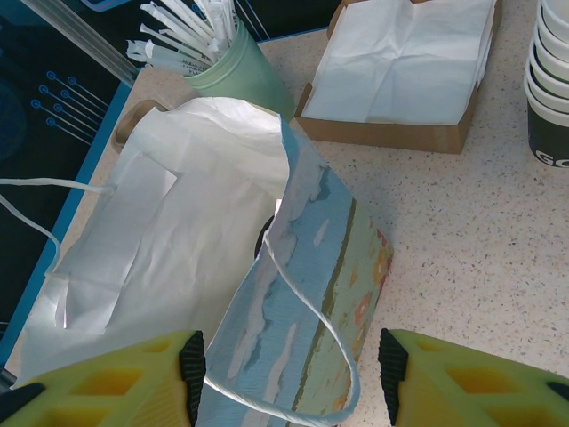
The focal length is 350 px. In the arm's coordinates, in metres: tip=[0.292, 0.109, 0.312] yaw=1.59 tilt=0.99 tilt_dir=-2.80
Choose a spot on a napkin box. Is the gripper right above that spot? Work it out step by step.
Napkin box: at (437, 138)
Going straight down, the gripper lands at: (429, 374)
Offset right in the image ≈ 0.057 m
Offset up in the image ≈ 0.238 m
Image right, in the arm's axes = (cos(yaw), sin(yaw)) = (cos(1.59), sin(1.59)) = (-0.019, 1.000)
Image up, in the arm's axes = (-sin(yaw), cos(yaw)) = (-1.000, -0.019)
Move = offset right × image right + offset up × image up = 0.057 × (-0.019, 1.000) + 0.238 × (-1.000, -0.019) = (-0.239, 0.052) m
New position = tip + move = (0.292, 0.109) + (-0.239, 0.052) = (0.053, 0.161) m
Distance to move = √((-0.239)² + 0.052²) = 0.245 m
Lined up (within 0.02 m)? 0.245 ≥ 0.02, so no
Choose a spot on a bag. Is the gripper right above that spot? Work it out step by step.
Bag: at (158, 262)
Going straight down, the gripper lands at: (429, 374)
Offset right in the image ≈ -0.173 m
Offset up in the image ≈ 0.083 m
Image right, in the arm's axes = (cos(yaw), sin(yaw)) = (cos(1.59), sin(1.59)) = (-0.019, 1.000)
Image up, in the arm's axes = (-sin(yaw), cos(yaw)) = (-1.000, -0.019)
Move = offset right × image right + offset up × image up = -0.173 × (-0.019, 1.000) + 0.083 × (-1.000, -0.019) = (-0.080, -0.175) m
New position = tip + move = (0.292, 0.109) + (-0.080, -0.175) = (0.212, -0.066) m
Distance to move = √((-0.080)² + (-0.175)²) = 0.192 m
Lined up (within 0.02 m)? 0.192 ≥ 0.02, so no
